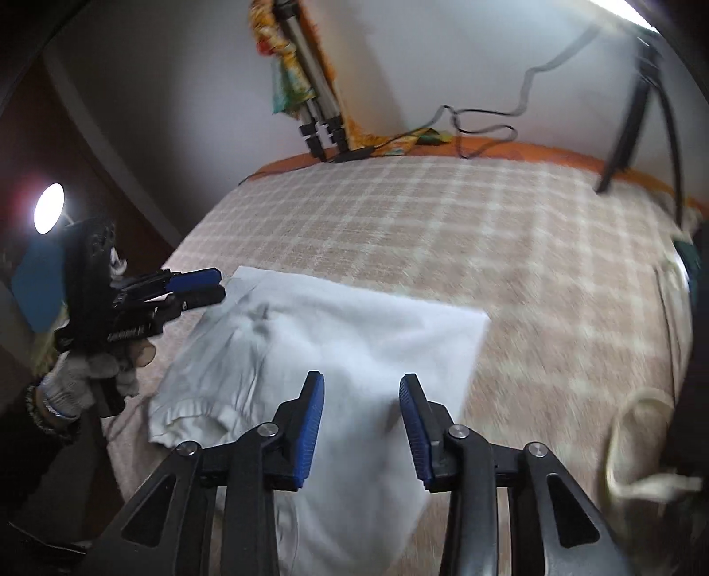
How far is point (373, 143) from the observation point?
14.18 inches

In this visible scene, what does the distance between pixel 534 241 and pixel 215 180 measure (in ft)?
2.929

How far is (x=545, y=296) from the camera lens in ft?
0.482

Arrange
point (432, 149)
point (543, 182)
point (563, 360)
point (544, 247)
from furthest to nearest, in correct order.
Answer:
point (432, 149), point (543, 182), point (544, 247), point (563, 360)

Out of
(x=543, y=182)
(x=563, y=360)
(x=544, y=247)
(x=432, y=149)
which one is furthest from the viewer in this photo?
(x=432, y=149)

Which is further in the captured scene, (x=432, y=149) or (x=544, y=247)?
(x=432, y=149)

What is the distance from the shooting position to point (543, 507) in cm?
4.1

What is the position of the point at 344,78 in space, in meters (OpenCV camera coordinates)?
(-0.019, -0.366, 0.321)

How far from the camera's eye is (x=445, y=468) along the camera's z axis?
0.209 feet

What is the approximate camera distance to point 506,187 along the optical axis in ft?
0.700

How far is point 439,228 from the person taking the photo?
8.09 inches

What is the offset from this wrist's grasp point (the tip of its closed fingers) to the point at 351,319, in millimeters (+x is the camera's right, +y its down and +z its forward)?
(-5, -30, 45)

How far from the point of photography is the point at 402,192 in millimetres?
250

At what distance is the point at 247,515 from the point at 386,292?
6.25 inches

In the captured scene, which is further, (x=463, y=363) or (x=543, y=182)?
(x=543, y=182)

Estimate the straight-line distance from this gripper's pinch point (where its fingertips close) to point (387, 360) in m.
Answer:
0.026

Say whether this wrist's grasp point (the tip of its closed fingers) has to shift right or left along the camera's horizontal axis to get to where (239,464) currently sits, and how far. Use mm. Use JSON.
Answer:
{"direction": "left", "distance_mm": 32}

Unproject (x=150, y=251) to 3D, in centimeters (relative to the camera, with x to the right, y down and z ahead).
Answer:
(-118.5, -33.0, 121.6)

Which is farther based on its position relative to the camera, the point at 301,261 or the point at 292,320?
the point at 301,261

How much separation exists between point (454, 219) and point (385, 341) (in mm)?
123

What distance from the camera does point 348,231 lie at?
0.237m

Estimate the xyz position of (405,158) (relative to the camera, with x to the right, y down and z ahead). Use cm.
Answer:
(5.8, -17.9, 28.9)

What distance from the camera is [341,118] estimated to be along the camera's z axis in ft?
1.141

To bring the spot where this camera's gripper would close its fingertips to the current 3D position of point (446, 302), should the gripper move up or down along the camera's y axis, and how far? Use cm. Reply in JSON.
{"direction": "up", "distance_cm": 4.0}

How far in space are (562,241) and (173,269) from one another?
46.4 cm

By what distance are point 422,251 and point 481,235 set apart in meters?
0.050

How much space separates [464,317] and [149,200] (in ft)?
5.438
